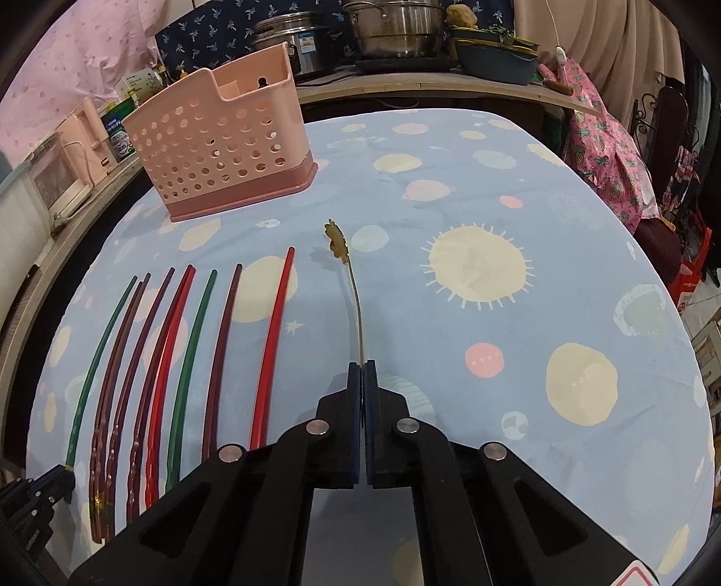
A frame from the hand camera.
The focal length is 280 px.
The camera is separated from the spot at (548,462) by 0.086 m.
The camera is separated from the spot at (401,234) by 0.181 m.
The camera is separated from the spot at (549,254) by 0.152 m.
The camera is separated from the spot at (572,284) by 0.136 m.
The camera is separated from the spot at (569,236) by 0.159 m.
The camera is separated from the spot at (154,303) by 0.180 m.
